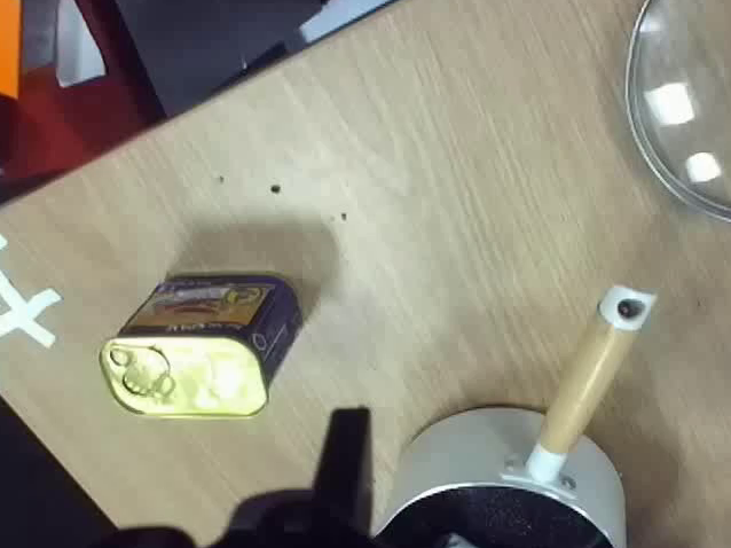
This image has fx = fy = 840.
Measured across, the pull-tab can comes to 10.7 cm.
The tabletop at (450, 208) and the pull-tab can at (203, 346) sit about 16.2 cm from each other.
